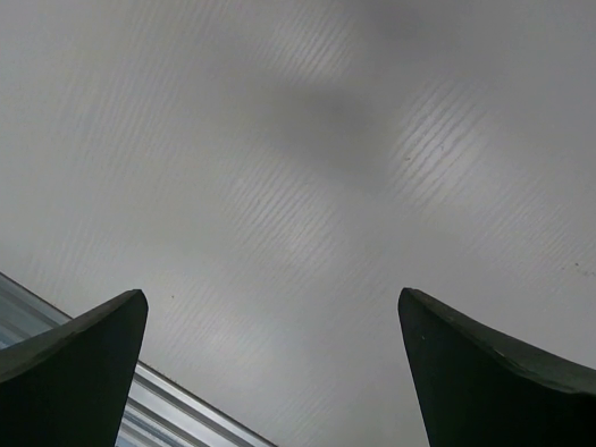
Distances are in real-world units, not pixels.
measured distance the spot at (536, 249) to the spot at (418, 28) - 6.0 inches
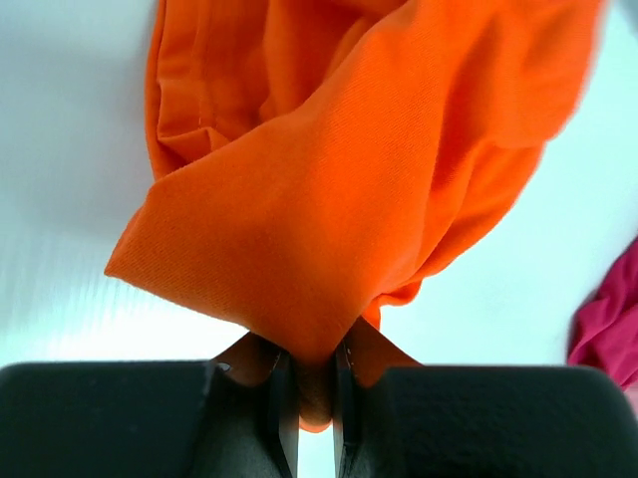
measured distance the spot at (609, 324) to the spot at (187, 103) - 19.4 inches
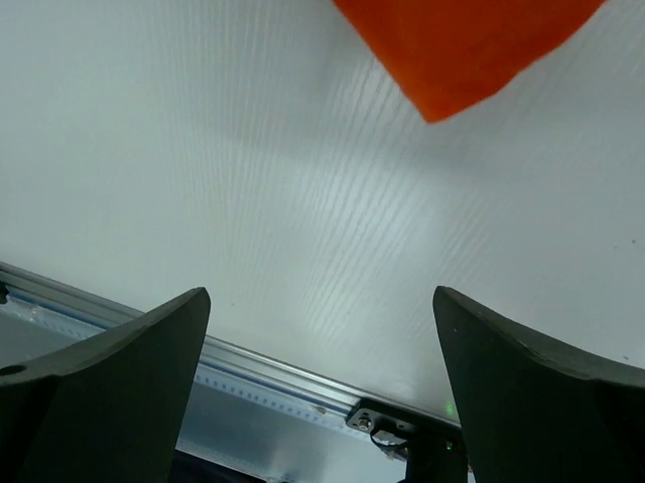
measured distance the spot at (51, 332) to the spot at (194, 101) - 17.2 inches
